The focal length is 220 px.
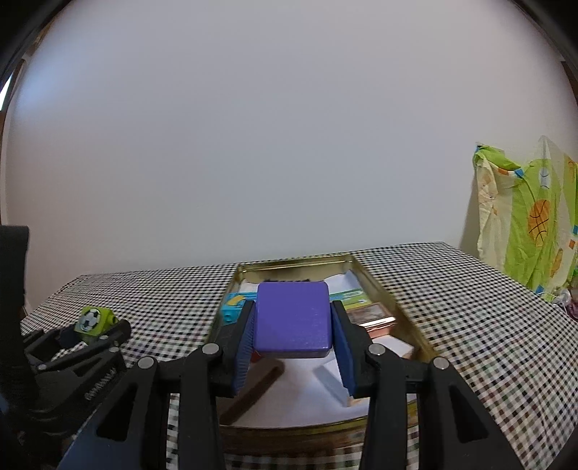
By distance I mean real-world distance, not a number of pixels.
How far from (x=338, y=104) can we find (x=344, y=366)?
484 mm

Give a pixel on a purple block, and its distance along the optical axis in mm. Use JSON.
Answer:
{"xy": [293, 320], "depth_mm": 108}

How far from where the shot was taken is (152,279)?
0.44 meters

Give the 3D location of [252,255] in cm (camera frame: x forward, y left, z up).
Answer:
(51.2, 8.4, -2.1)

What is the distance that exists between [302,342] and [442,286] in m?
0.33

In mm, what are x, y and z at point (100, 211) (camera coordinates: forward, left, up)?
(460, 529, 96)

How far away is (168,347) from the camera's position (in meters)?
0.23

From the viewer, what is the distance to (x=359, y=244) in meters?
0.51

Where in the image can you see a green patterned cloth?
(531, 216)

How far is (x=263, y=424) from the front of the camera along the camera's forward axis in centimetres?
14.0

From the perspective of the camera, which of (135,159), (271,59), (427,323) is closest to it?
(427,323)

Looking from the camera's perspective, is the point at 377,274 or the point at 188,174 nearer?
the point at 377,274

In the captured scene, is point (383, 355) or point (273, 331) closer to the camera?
point (383, 355)

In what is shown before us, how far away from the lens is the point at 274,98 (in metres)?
0.40

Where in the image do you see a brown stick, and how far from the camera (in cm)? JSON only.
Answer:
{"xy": [253, 392], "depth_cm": 16.4}

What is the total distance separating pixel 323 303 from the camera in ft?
0.37

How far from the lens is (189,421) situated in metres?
0.04

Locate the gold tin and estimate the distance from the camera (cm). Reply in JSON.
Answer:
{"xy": [376, 286], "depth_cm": 26.2}

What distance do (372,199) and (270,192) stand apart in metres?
0.23

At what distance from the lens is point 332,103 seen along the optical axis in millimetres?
403

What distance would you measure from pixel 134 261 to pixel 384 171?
2.197 ft
